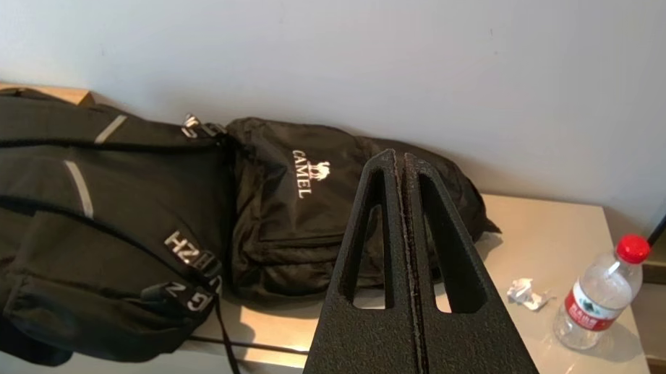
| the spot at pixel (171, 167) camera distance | 25.1 in |
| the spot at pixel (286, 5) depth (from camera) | 25.3 in |
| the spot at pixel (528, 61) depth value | 24.9 in |
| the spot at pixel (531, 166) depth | 30.1 in |
